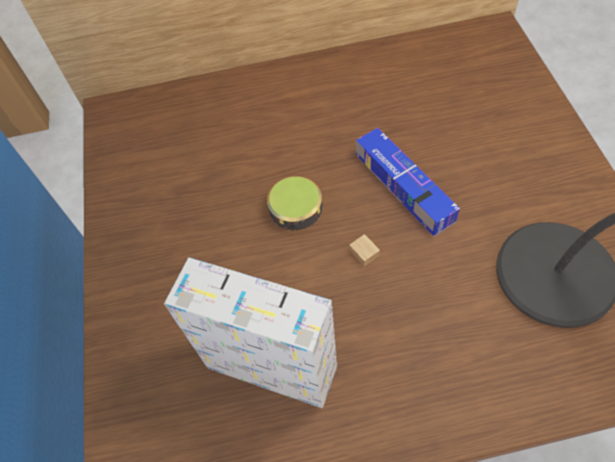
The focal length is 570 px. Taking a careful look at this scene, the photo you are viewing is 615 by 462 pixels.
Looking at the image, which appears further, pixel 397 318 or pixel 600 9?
pixel 600 9

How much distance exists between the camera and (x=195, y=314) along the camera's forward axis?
59.1cm

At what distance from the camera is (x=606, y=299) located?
2.528 ft

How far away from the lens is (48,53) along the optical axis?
6.969 ft

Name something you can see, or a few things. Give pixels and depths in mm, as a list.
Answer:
- box (406, 182): 872 mm
- can (295, 203): 871 mm
- block (364, 250): 840 mm

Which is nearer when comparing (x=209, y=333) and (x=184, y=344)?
(x=209, y=333)

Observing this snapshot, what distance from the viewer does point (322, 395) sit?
705 mm

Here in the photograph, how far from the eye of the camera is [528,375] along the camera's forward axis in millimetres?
742

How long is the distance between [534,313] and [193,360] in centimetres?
47.1

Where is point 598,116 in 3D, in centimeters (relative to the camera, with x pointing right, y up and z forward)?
(90.8, 35.6, 177.3)

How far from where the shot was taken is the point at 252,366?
0.686 metres

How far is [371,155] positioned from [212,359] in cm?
40.3

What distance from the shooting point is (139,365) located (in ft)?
2.586

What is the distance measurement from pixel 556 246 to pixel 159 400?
1.961 ft

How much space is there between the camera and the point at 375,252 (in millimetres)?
837

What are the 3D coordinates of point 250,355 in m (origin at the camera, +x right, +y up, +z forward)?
(-0.065, -0.142, 0.649)

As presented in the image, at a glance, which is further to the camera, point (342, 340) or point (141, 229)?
point (141, 229)

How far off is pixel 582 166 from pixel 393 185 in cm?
31.0
